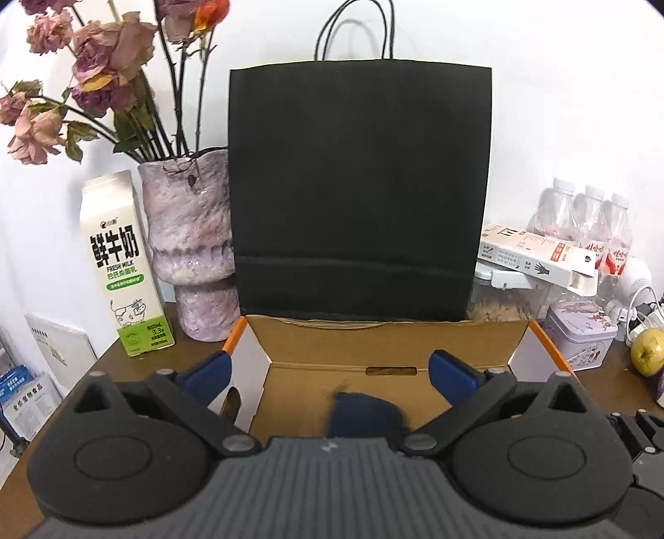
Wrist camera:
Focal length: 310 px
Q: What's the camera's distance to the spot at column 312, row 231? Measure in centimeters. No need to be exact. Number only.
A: 31
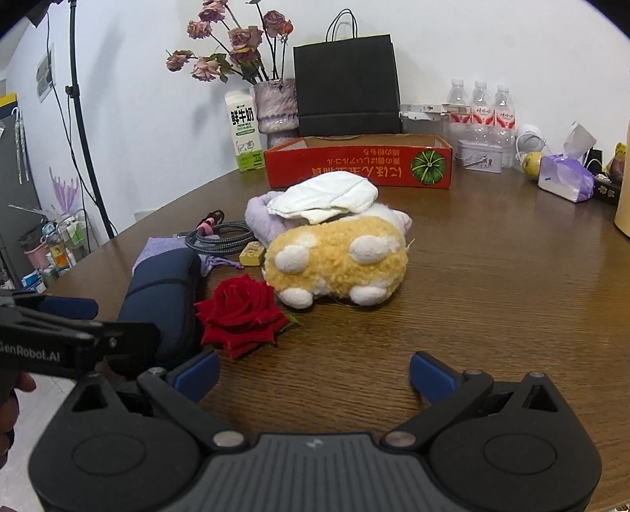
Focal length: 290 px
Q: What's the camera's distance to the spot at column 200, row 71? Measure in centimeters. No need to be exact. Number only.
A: 54
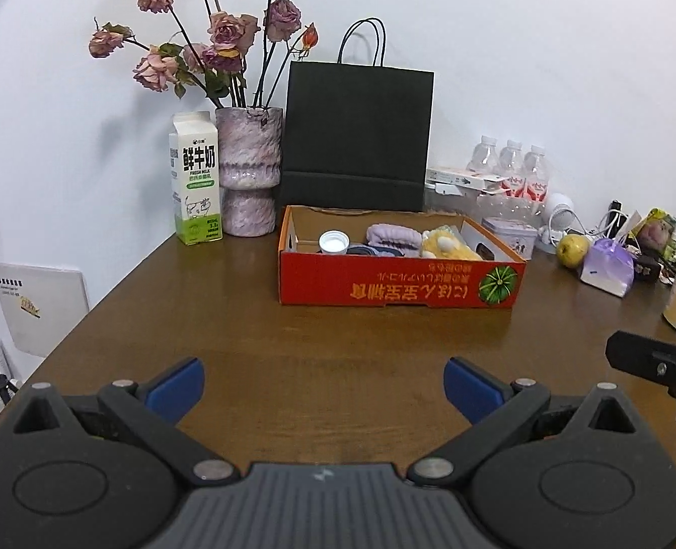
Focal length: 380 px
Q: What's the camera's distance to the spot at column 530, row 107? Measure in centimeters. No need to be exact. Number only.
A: 70
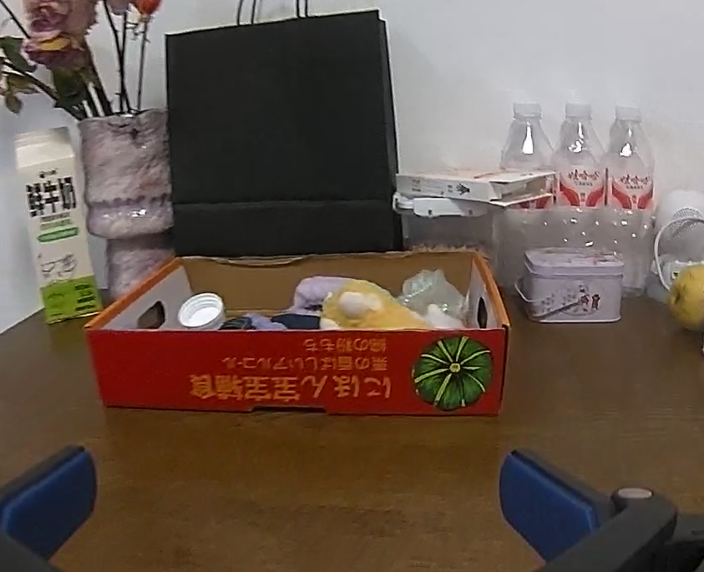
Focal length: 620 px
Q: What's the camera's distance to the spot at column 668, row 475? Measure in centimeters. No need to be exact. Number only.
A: 36
